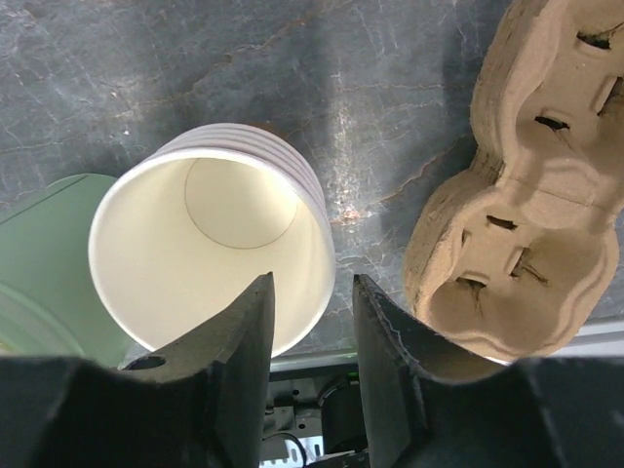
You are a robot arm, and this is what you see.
**Question:** Does point 575,190 fall at a range of less than 3 in from the camera? Answer yes or no.
**Answer:** No.

**Question:** Does point 185,323 fall at a range of less than 3.6 in from the camera? Answer yes or no.
**Answer:** No.

**Question:** Does point 11,259 fall at a range of less than 5 in from the camera? Answer yes or no.
**Answer:** No.

**Question:** Does point 253,151 fall at a range of less than 2.6 in from the camera? Answer yes or no.
**Answer:** No.

